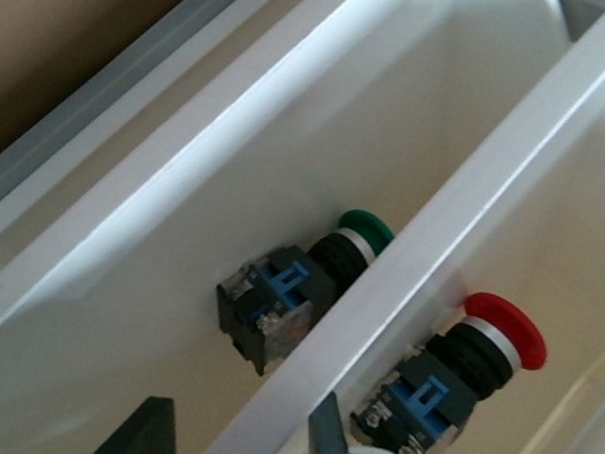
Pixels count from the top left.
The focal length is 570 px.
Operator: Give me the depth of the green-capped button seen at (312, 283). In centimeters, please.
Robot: I'd estimate 22cm.
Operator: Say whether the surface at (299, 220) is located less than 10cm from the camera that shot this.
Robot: No.
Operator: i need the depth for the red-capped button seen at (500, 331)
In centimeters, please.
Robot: The red-capped button seen at (500, 331) sits about 23cm away.
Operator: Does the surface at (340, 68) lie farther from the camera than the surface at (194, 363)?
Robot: No.
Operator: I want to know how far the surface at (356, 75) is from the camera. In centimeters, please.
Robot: About 20cm from the camera.
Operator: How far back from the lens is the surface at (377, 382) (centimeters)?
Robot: Estimated at 21cm.
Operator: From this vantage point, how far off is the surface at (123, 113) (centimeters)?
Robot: The camera is 21cm from the surface at (123, 113).
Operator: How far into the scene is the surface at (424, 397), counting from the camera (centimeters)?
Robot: Depth: 21cm.
